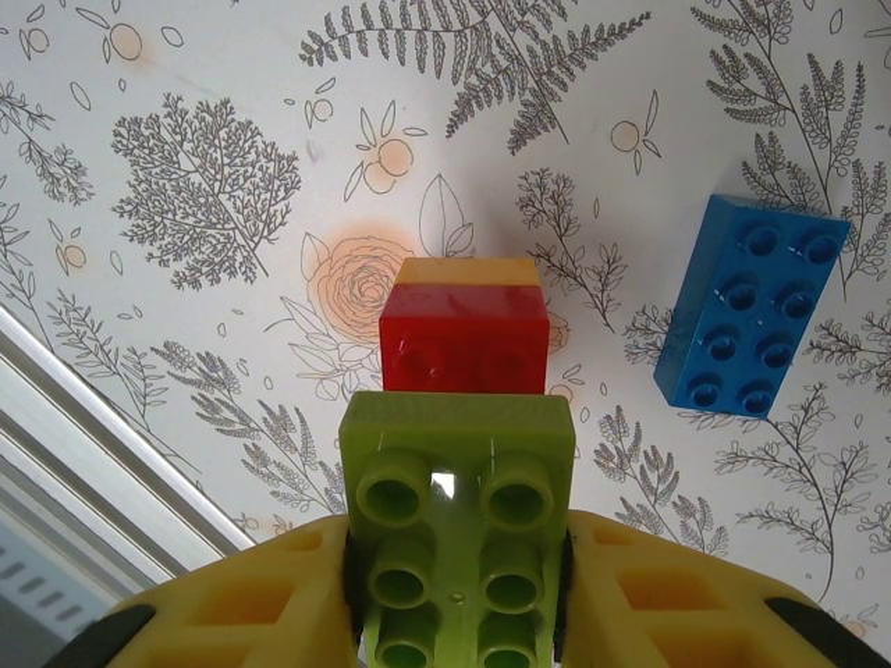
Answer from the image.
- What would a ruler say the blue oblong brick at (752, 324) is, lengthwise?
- approx. 0.063 m
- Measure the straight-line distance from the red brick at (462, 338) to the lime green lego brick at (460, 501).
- approx. 0.035 m
